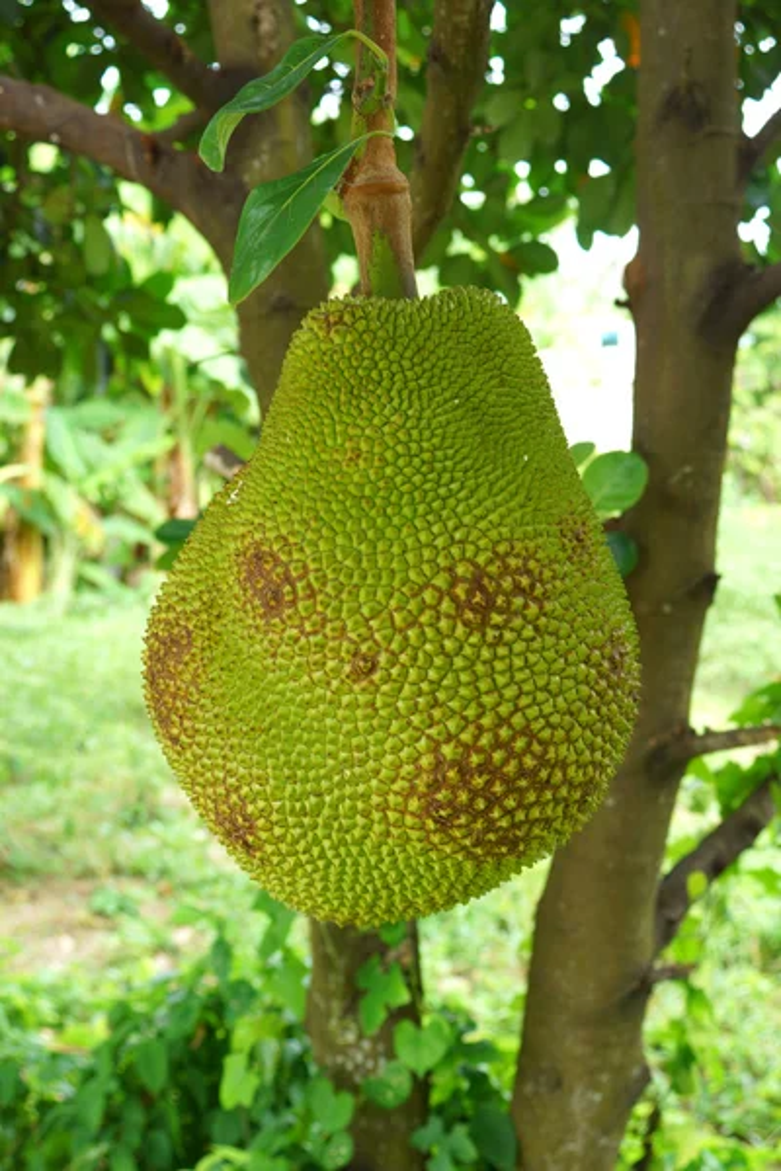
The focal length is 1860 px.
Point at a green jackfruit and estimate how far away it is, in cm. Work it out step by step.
Location: (399, 623)
Endpoints: (364, 922), (440, 295)
Size in pixels = √((440 − 364)² + (922 − 295)²) = 632 px
Physical size ≈ 41.6 cm
Distance = focal length × physical size ÷ size in pixels = 1860 × 41.6 ÷ 632 = 122.4 cm
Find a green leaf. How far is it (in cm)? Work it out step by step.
Location: (272, 90)
Endpoints: (202, 145), (354, 30)
Size in pixels = √((354 − 202)² + (145 − 30)²) = 191 px
Physical size ≈ 11.4 cm
Distance = focal length × physical size ÷ size in pixels = 1860 × 11.4 ÷ 191 = 111.0 cm
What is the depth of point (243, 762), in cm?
124.5
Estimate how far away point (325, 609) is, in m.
1.207
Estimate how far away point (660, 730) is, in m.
1.701
